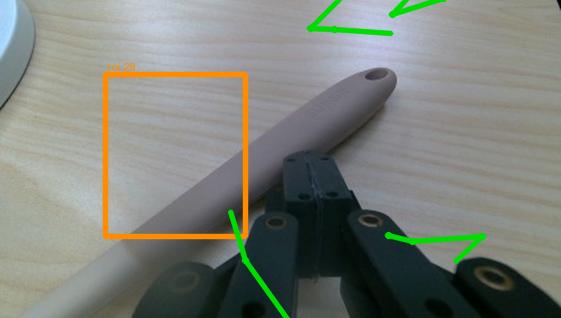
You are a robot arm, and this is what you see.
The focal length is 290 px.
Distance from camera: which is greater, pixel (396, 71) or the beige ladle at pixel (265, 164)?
pixel (396, 71)
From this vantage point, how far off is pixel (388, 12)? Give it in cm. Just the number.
17.2
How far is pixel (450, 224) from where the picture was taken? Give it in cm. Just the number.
11.0
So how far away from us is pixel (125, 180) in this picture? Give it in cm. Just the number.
11.6
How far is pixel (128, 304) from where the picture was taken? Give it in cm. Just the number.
8.1
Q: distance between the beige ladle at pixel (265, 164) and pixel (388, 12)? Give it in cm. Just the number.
13.9
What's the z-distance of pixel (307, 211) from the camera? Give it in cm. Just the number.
7.5
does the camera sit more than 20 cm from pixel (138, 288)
no
